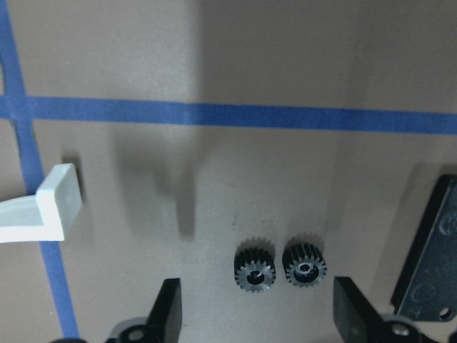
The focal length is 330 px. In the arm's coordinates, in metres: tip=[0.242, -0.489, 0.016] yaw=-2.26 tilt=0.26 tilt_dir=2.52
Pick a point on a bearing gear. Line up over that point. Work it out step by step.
Bearing gear: at (254, 266)
Where the gripper would land: (253, 274)
Gap right in the picture: about 0.001 m
Gap up in the picture: about 0.006 m
Picture right, in the arm's axes = (cos(yaw), sin(yaw)) = (cos(-2.26), sin(-2.26)) = (-0.636, -0.772)
Picture up, in the arm's axes = (-sin(yaw), cos(yaw)) = (0.772, -0.636)
Move = gap right * picture right + gap up * picture up = 0.001 * (-0.636, -0.772) + 0.006 * (0.772, -0.636) = (0.004, -0.005) m
Goal = tip + move = (0.242, -0.489) + (0.004, -0.005) = (0.246, -0.494) m
Length of the move = sqrt(0.004^2 + (-0.005)^2) = 0.006 m
Lined up before moving (within 0.02 m)? 0.006 < 0.02, so yes
